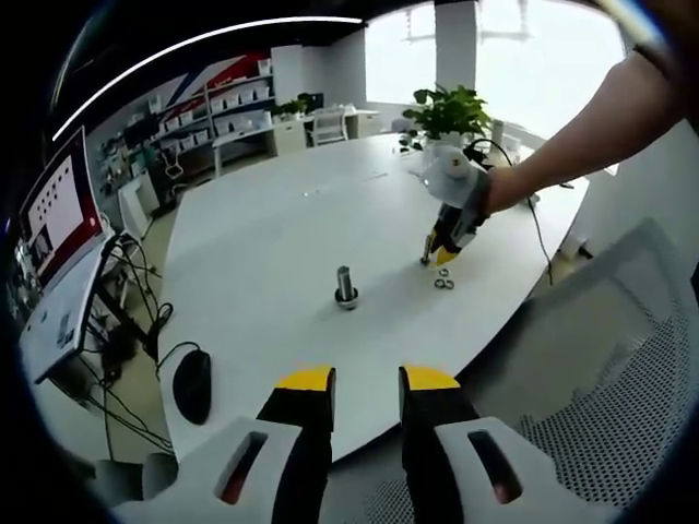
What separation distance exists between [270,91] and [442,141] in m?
5.222

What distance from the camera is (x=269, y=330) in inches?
12.56

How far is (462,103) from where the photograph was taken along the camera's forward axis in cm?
79.7

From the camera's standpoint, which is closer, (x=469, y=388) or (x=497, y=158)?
(x=469, y=388)

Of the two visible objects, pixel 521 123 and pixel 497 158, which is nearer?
pixel 497 158

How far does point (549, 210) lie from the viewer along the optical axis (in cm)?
60.0

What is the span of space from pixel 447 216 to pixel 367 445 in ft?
1.175

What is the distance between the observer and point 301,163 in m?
0.908

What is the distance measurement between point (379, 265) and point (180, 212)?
0.811 metres

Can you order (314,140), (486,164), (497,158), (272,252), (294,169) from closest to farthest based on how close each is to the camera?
(272,252) < (294,169) < (486,164) < (497,158) < (314,140)

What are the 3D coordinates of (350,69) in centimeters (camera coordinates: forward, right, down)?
(379.6, -29.2, -437.3)

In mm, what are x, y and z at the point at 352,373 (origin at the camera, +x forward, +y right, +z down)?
(269, -14, 139)

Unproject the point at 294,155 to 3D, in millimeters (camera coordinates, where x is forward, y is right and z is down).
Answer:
(1026, -343, -543)

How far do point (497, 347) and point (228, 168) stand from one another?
492.1 centimetres

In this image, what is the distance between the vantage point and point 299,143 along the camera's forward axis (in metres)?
2.751

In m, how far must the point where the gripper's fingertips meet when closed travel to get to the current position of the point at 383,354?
0.181

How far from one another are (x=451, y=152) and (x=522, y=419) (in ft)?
1.172

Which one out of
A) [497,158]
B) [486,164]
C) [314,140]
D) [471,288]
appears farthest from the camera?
[314,140]

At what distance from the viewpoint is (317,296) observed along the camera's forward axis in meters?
0.367

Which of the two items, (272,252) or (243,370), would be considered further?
(272,252)

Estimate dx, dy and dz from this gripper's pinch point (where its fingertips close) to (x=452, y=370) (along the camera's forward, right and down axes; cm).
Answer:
(13.9, 12.0, 8.8)

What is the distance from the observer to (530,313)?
12.39 inches

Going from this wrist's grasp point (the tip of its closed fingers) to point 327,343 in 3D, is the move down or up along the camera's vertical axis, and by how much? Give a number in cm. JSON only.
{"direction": "down", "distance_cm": 5.9}

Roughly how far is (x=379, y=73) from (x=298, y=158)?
3975mm

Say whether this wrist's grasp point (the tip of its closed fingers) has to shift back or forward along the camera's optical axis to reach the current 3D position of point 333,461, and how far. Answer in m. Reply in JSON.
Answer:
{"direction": "forward", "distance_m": 0.060}

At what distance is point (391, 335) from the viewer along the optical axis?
0.310 m

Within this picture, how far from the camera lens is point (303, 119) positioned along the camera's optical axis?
2.622 metres
